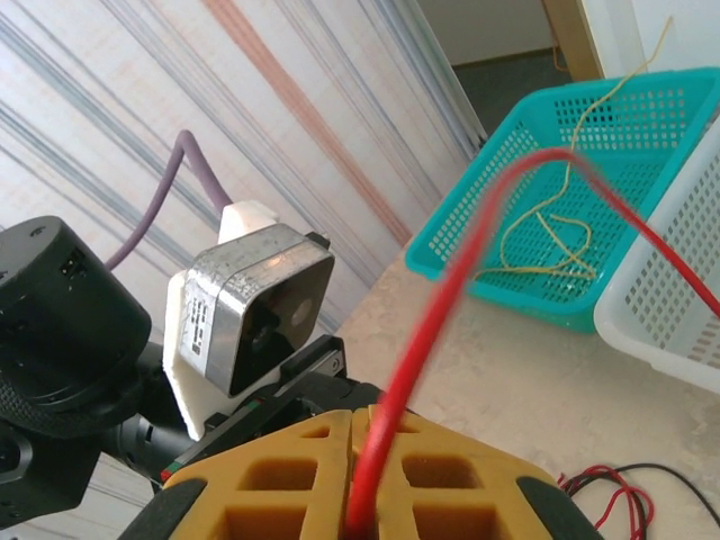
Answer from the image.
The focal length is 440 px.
- how far away is the spot at (671, 291) from the camera in this shot
Round it. Tell me briefly.
- 0.42 m from the camera.
- Give a pixel on the white basket, and its distance along the optical axis in m.
- (675, 305), 0.42 m
